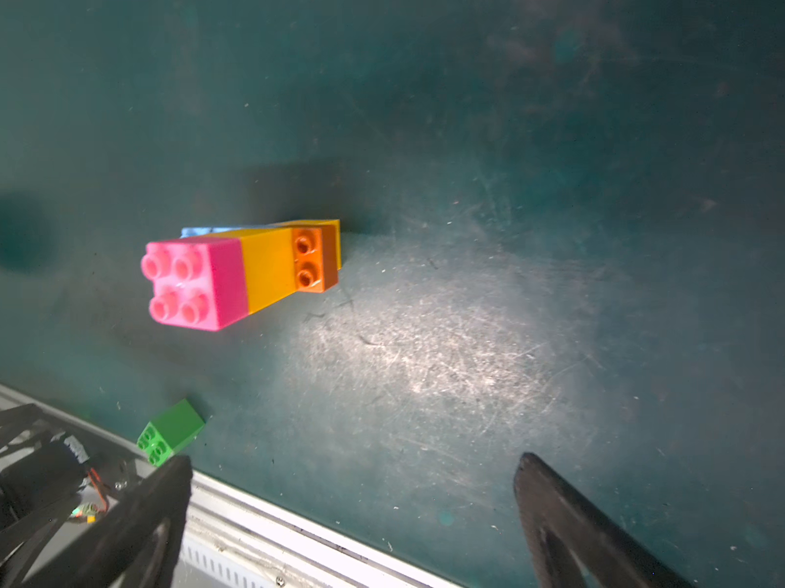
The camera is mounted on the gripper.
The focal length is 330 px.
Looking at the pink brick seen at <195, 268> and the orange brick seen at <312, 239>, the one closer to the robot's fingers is the pink brick.
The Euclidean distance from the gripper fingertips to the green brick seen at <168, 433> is 27 centimetres.
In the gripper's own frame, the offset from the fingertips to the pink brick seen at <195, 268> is 6 centimetres left, 4 centimetres up and 5 centimetres forward.
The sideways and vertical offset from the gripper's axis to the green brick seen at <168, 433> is 16 centimetres left and 16 centimetres down.
